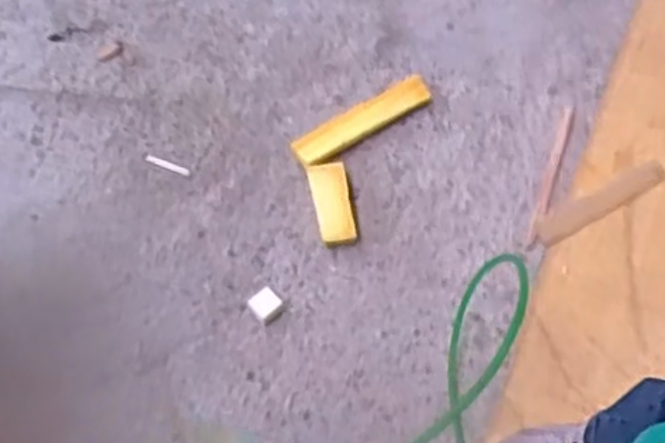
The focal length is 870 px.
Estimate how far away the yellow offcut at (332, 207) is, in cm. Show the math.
Opposite edges: (324, 163), (341, 244)
Real span ≈ 11.0 cm
Span in the image = √((341 − 324)² + (244 − 163)²) = 83 px
Depth = focal length × real span ÷ span in the image = 870 × 11.0 ÷ 83 = 115.3 cm
